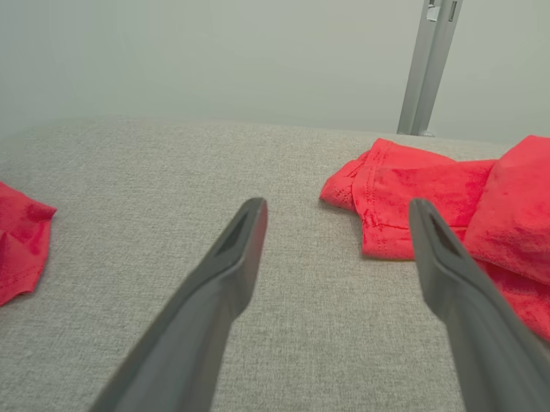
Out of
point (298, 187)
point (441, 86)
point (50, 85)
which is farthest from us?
point (50, 85)

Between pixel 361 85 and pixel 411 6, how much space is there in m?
0.167

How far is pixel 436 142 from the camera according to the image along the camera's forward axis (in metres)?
0.418

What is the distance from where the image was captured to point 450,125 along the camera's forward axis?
72.7cm

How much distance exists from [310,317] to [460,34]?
655 millimetres

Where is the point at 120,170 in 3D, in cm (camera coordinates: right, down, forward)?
(-13.8, -3.3, 33.9)

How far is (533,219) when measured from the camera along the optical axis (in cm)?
19.4

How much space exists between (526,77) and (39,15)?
3.117 feet

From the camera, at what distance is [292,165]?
1.140 ft

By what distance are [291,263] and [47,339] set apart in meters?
0.141

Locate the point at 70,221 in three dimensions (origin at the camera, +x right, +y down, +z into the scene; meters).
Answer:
(-0.149, 0.011, 0.282)

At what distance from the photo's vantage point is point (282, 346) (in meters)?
0.198

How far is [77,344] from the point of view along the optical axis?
204 mm

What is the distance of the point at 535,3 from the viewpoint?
1.849ft

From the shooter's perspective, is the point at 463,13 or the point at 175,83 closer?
the point at 463,13

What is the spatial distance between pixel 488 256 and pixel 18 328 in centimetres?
27.5

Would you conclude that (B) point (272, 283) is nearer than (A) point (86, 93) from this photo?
Yes

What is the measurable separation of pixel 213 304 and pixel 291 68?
675 millimetres

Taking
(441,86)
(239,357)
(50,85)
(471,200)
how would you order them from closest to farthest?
(239,357), (471,200), (441,86), (50,85)

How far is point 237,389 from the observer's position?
0.599 feet

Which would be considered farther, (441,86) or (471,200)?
(441,86)

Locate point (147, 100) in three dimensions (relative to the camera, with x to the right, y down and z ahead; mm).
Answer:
(-260, -218, 759)

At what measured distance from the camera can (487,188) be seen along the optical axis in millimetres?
248
